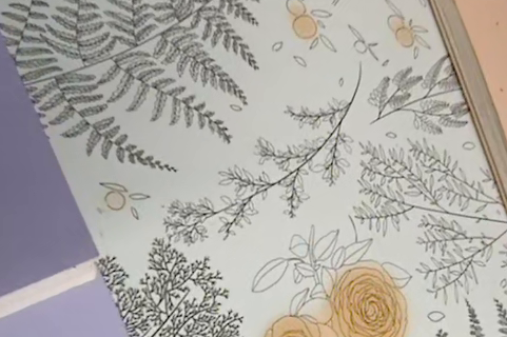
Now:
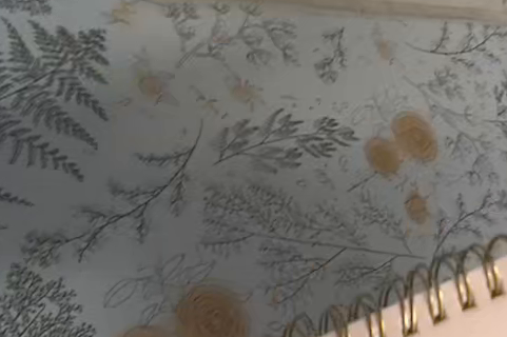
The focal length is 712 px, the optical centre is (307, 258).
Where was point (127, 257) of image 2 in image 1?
[277, 233]
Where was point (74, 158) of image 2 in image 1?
[221, 114]
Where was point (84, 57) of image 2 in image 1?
out of view
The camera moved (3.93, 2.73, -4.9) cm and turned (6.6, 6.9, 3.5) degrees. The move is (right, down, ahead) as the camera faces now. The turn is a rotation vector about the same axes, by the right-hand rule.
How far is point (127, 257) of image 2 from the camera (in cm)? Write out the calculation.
Match in image 1: (277, 233)
Lens distortion: small
With the camera's turn undone = (277, 233) rotated by (-6.6, -6.9, -3.5) degrees = (191, 320)
Shift in x = 191 - 127 = 64 px
Pixels from centre = 191 - 307 = -116 px
Depth = (focal length × move right - pixels from centre × move ahead) / shift = (712 × 3.93 - (-116) × (-4.9)) / 64 = (2798.16 - 568.4) / 64 = 2229.76 / 64 = 34.8 cm
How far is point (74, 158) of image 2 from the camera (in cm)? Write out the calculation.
Match in image 1: (221, 114)
Lens distortion: small, but non-square pixels can throw off triangulation
Estimated depth ≈ 35.1 cm
